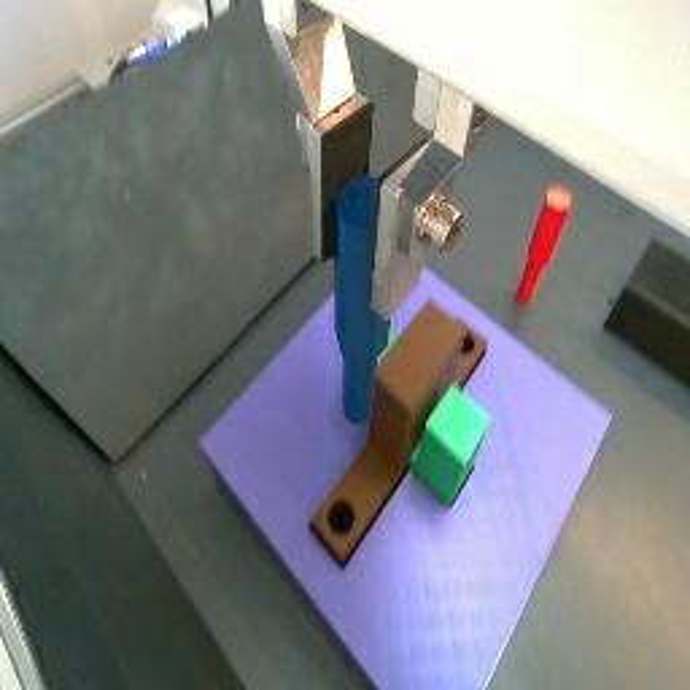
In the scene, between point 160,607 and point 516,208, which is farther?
point 516,208

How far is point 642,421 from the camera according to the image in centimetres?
38.4

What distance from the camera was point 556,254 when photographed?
0.481 m

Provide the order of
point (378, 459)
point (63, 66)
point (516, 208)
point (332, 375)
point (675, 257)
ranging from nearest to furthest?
point (378, 459) → point (332, 375) → point (675, 257) → point (516, 208) → point (63, 66)

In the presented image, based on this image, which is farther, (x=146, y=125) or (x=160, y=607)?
(x=146, y=125)

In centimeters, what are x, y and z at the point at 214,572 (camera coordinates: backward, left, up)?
(-33.7, 9.8, -13.5)

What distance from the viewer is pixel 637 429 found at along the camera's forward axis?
38.1 centimetres

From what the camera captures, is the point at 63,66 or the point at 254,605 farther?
the point at 63,66

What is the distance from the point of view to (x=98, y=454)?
1.230 ft

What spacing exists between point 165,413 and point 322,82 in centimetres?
33.3

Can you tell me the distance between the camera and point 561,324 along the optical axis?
436 mm

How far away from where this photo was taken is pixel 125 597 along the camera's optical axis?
0.871 ft

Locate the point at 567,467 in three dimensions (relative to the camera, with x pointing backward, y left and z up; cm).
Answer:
(-31.0, -17.1, -6.6)

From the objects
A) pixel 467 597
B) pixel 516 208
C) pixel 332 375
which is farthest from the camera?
pixel 516 208

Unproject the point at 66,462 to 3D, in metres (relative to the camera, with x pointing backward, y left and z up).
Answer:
(-0.319, 0.207, -0.065)

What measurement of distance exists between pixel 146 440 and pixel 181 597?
0.392ft

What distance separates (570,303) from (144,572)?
444mm

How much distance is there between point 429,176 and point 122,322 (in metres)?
0.340

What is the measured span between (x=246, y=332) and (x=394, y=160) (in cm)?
25.4

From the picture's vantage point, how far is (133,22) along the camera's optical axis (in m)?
0.802

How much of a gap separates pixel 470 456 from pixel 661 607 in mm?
196

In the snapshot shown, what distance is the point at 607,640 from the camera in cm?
30.7

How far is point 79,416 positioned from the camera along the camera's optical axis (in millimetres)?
359
